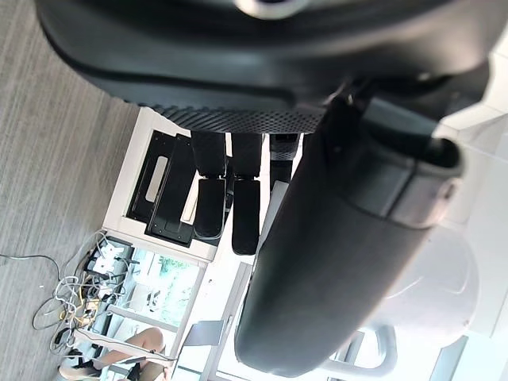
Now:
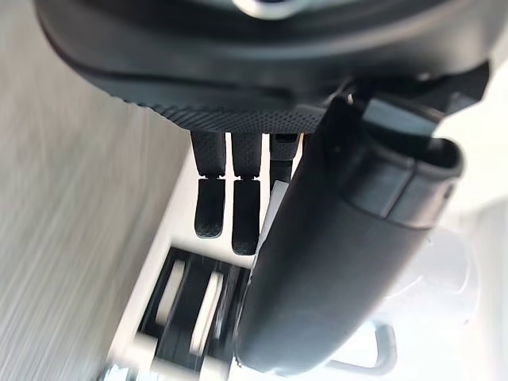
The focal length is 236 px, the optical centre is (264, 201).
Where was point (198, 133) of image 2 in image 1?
on the gripper
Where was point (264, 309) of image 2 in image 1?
on the gripper
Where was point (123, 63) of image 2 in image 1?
on the gripper
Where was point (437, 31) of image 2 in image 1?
on the gripper
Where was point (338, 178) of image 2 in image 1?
on the gripper
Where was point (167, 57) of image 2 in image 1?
on the gripper
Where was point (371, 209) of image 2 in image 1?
on the gripper
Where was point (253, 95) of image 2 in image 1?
on the gripper
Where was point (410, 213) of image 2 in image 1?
on the gripper
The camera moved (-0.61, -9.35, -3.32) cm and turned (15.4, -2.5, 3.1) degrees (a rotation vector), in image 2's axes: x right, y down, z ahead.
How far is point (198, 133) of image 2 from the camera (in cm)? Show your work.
In image 1: it moves with the camera, so can't triangulate
Depth by eye ≈ 12.3 cm
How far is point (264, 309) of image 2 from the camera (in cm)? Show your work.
In image 1: it moves with the camera, so can't triangulate
Depth by eye ≈ 6.2 cm
